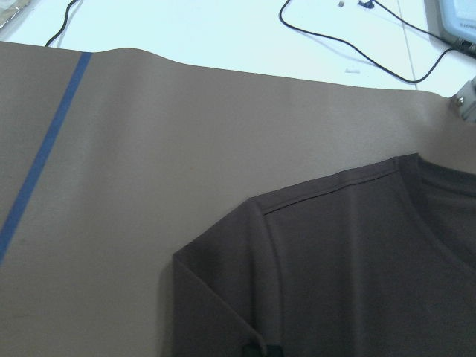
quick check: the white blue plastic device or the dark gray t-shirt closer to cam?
The dark gray t-shirt

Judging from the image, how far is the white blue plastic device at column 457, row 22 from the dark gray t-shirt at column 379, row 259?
47.1 cm

